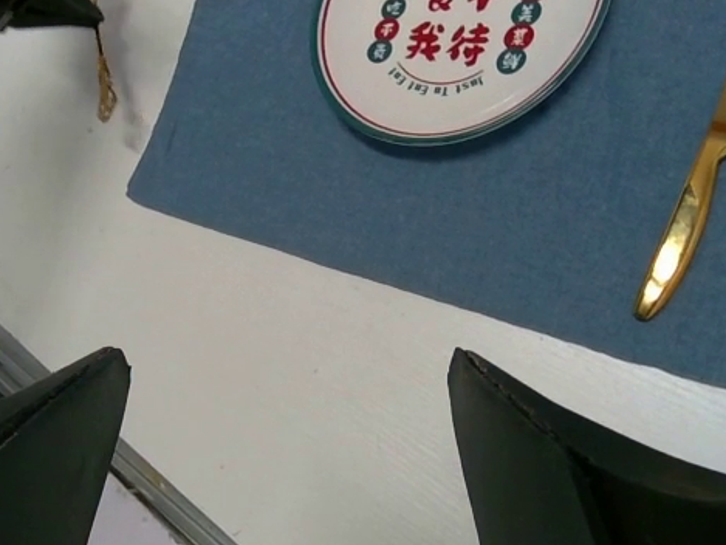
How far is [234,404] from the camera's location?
43.6cm

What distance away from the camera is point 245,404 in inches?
17.04

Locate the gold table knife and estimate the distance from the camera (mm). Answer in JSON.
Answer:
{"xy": [723, 138], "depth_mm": 343}

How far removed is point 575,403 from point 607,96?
180 millimetres

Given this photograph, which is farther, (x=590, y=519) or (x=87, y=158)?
(x=87, y=158)

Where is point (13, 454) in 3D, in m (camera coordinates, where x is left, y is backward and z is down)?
(0.053, -0.087, 0.028)

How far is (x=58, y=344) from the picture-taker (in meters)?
0.524

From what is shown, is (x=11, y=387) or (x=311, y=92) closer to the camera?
(x=311, y=92)

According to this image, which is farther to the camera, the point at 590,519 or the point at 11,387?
the point at 11,387

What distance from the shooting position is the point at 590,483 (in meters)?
0.077

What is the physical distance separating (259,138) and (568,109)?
22.6 cm

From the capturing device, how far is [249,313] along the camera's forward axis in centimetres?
44.7

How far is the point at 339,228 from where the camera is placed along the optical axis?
0.429m

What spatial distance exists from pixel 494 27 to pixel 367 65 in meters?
0.090

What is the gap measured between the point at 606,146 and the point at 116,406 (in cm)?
32.1

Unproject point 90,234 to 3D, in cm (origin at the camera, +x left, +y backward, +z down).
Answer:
(24.8, -53.4, -3.5)

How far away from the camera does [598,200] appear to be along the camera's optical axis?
1.188 ft

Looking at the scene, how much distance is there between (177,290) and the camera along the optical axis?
1.573ft
